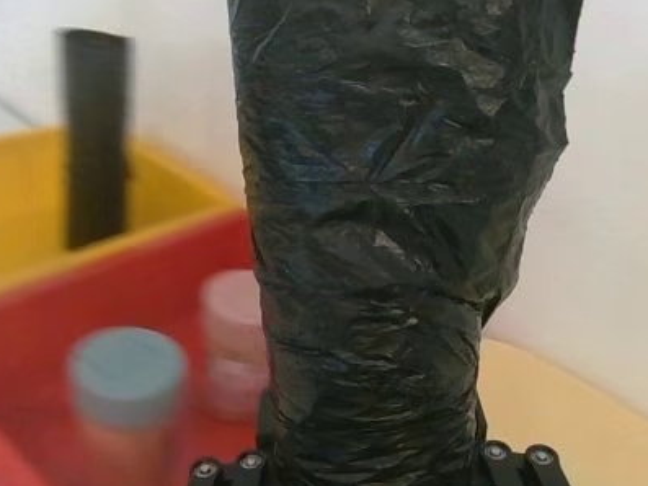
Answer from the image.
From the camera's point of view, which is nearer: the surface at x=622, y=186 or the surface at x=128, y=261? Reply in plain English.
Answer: Depth-wise, of the surface at x=622, y=186 and the surface at x=128, y=261, the nearer is the surface at x=622, y=186.
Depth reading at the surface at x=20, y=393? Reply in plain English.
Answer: The scene depth at the surface at x=20, y=393 is 36.1 centimetres.
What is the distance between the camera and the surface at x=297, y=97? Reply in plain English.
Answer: The image puts the surface at x=297, y=97 at a depth of 9.7 centimetres.
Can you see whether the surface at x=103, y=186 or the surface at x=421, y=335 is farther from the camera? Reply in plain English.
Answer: Seen from the camera, of the surface at x=103, y=186 and the surface at x=421, y=335 the further one is the surface at x=103, y=186.
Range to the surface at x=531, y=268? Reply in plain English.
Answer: From the viewpoint of this photo, the surface at x=531, y=268 is 37.2 centimetres away.
